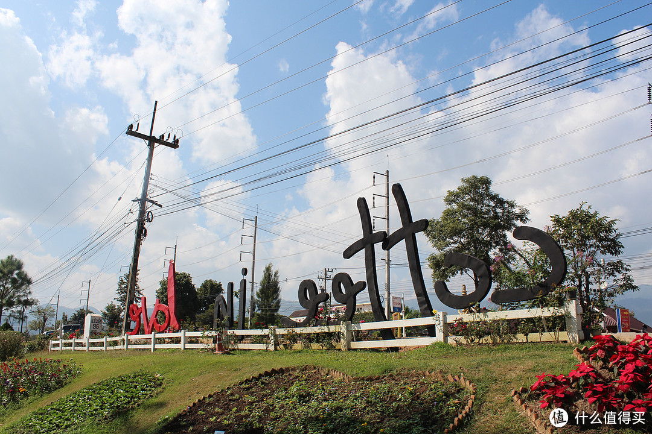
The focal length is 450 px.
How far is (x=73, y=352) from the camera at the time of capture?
1139 inches

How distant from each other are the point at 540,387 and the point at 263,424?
4808 mm

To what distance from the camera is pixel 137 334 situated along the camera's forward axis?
2930cm

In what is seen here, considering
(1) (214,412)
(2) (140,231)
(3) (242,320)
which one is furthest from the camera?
(2) (140,231)

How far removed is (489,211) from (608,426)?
82.2 ft

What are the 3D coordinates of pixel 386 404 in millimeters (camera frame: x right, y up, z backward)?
(1025, -3208, -7684)

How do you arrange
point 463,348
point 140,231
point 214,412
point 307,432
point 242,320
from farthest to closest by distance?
point 140,231, point 242,320, point 463,348, point 214,412, point 307,432

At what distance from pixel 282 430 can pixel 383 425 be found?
190cm

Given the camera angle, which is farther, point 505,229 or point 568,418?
point 505,229

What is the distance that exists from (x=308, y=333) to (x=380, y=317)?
297 cm

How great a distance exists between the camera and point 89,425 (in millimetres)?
11047

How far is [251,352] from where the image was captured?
1766 centimetres

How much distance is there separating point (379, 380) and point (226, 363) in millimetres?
6823

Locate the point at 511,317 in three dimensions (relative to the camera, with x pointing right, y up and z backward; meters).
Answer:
(4.72, -2.58, -11.48)

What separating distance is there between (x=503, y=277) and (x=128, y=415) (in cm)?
1304

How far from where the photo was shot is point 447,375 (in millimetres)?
8367

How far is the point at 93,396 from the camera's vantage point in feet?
43.4

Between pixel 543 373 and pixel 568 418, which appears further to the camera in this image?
pixel 543 373

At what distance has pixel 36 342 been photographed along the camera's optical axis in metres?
34.7

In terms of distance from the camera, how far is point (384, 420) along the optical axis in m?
7.14

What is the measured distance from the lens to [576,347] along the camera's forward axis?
9.65 metres

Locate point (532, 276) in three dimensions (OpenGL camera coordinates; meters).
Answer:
(5.97, -1.72, -13.04)

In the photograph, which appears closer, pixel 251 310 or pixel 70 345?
pixel 70 345
